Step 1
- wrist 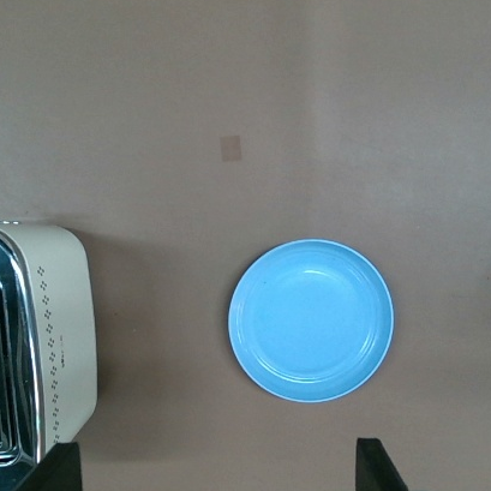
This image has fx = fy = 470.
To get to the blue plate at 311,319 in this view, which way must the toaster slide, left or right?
Right

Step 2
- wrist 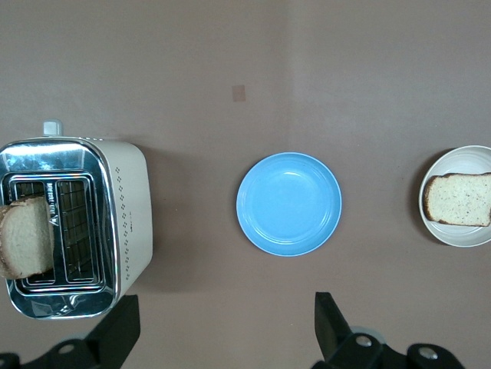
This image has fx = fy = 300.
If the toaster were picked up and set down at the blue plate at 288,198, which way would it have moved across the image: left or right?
Right

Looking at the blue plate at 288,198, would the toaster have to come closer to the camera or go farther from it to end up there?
Farther

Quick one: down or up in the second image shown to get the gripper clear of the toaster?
Down

